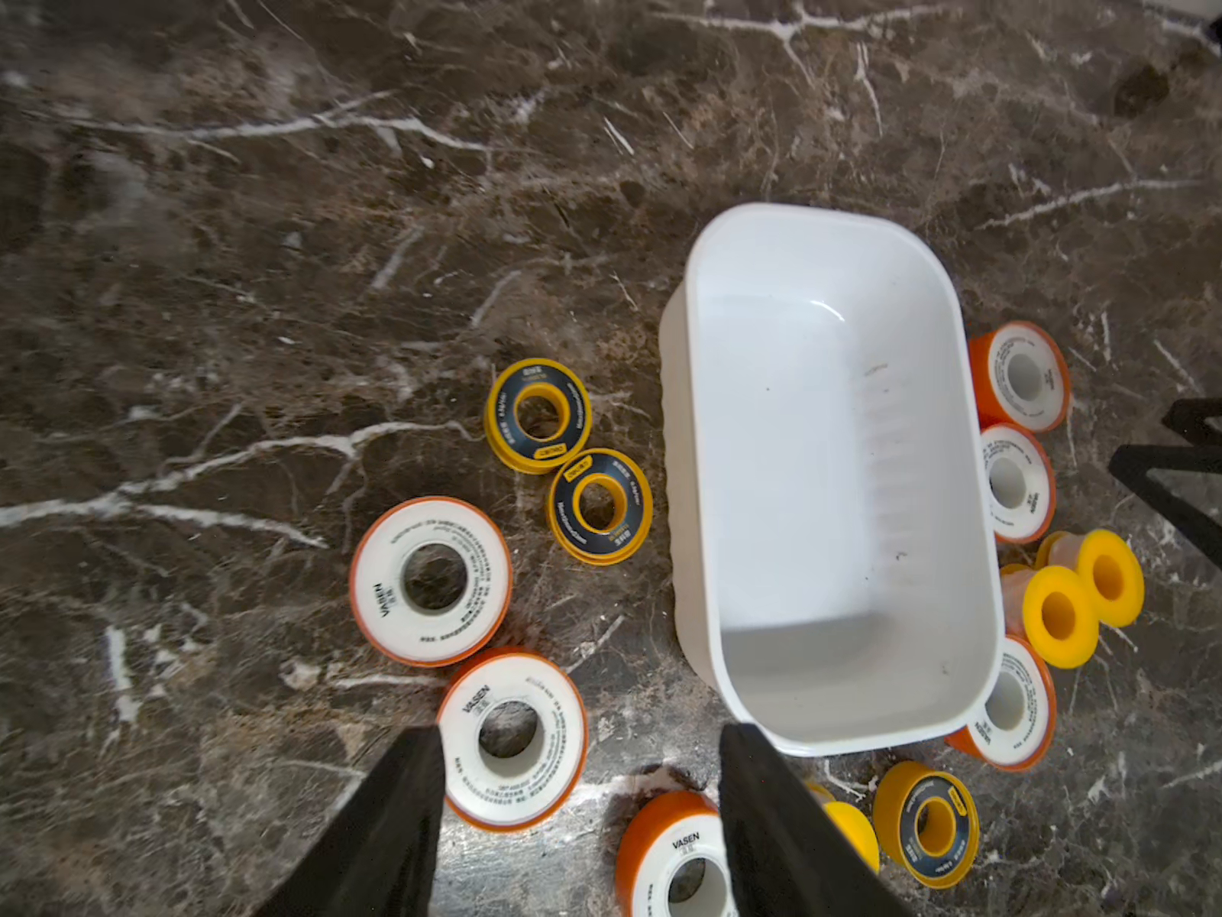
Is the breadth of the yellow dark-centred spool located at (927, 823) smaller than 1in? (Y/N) N.
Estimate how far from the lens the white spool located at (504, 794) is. Roughly 9.1in.
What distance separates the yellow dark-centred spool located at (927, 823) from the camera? Close to 11.9in.
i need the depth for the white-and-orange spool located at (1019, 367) Close to 13.8in.
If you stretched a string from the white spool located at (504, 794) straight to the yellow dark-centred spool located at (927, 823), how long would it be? Somewhere around 10.1in.
